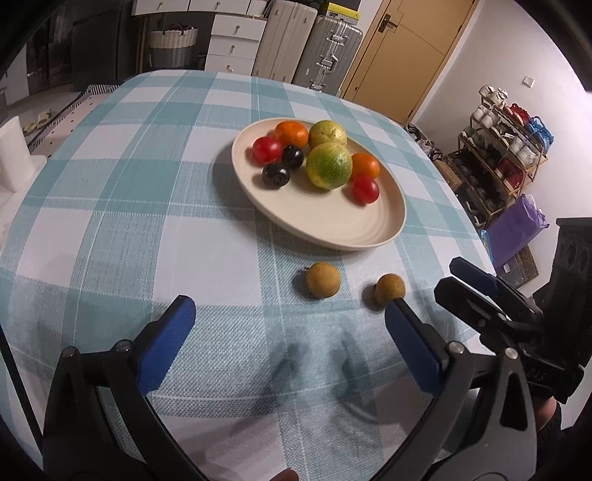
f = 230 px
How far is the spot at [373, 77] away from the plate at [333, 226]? about 261.4 cm
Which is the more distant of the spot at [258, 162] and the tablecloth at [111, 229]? the spot at [258, 162]
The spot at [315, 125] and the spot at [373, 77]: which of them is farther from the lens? the spot at [373, 77]
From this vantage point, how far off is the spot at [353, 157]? about 29.3 cm
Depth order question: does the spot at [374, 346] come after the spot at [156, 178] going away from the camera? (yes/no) no
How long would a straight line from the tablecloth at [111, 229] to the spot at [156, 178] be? about 7.7 cm
